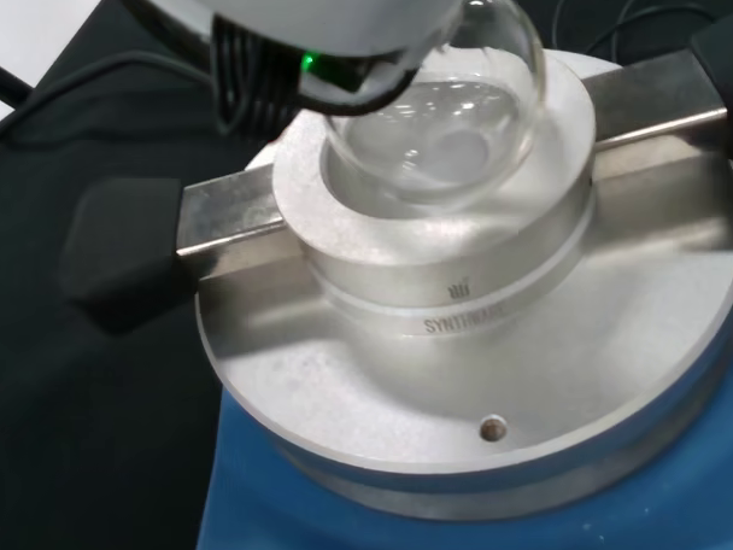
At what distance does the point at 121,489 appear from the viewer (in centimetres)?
27.6

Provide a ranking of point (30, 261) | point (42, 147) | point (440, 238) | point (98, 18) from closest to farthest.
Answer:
1. point (440, 238)
2. point (30, 261)
3. point (42, 147)
4. point (98, 18)

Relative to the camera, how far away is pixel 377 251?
0.16 metres

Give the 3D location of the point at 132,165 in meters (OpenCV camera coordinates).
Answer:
(-0.127, -0.059, 0.403)

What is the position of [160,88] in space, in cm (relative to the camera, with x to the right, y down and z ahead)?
(-12.3, -11.1, 44.3)

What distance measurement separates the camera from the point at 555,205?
0.16 m

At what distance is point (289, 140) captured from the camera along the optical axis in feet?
0.63

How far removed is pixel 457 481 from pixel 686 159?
94mm

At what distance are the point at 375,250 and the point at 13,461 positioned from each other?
21.2 centimetres

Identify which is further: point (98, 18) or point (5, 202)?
point (98, 18)

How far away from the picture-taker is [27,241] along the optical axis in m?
0.38

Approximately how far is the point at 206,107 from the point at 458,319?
0.962 feet

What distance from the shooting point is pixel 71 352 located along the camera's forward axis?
0.33 m

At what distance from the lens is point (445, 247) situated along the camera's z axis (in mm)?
157

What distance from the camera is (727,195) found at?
0.18 m

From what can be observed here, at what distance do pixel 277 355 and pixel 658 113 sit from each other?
0.11m

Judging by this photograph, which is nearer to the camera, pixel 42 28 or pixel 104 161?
pixel 104 161

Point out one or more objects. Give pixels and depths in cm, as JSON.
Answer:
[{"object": "metal block", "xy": [462, 298], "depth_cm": 16.5}]
